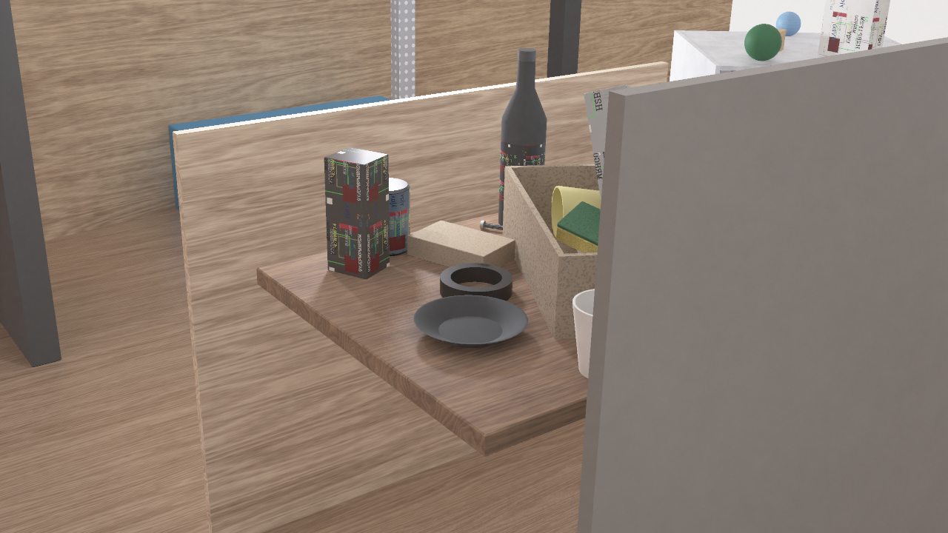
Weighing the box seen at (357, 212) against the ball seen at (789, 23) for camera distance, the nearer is the box.
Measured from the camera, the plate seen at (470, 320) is 1.45 meters away.
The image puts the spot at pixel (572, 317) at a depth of 1.40 meters.
